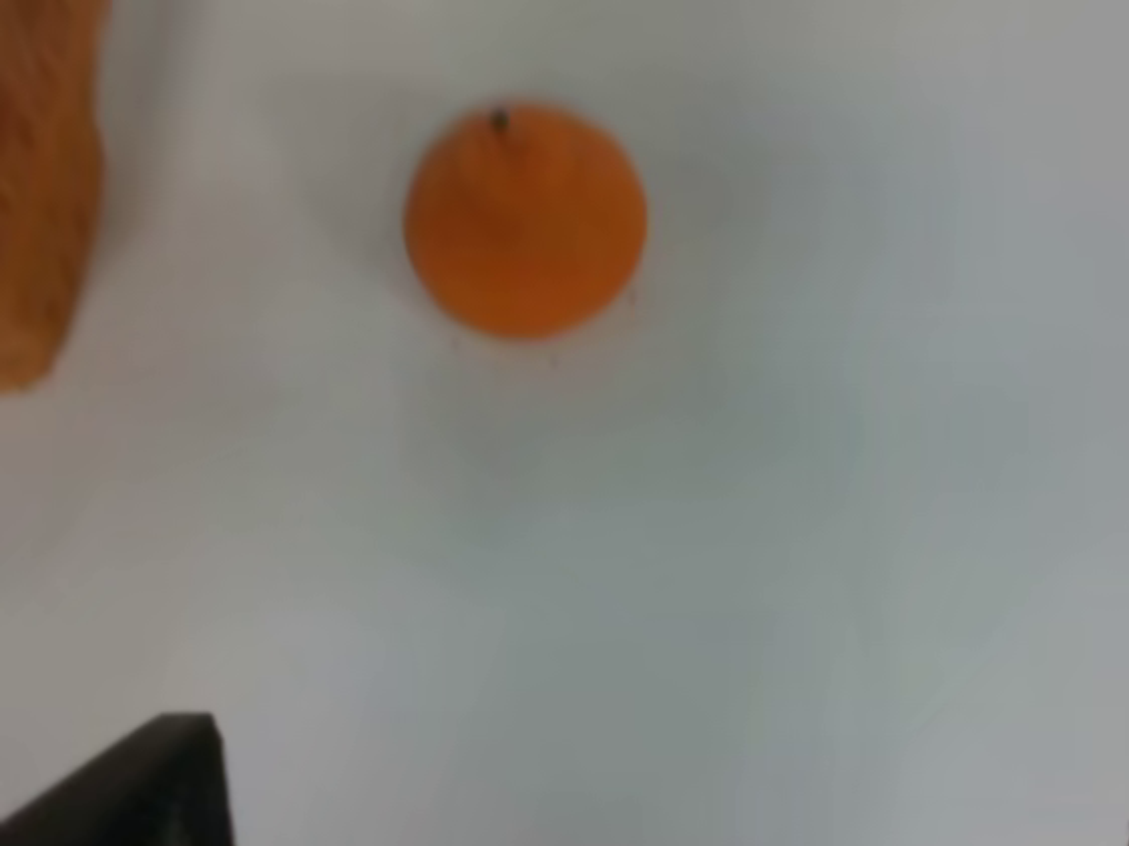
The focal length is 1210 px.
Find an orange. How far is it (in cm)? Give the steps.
Location: (527, 218)
Opposite edges: (419, 169), (631, 275)
Size in the image = √((631 - 419)² + (275 - 169)²) = 237 px
Physical size ≈ 7.9 cm
Distance from the camera = focal length · physical size / size in the image = 1210 · 7.9 / 237 = 40.3 cm
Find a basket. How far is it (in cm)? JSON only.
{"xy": [41, 183], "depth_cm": 39.4}
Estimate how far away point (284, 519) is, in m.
0.426
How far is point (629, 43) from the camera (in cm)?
49.4
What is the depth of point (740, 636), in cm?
40.3
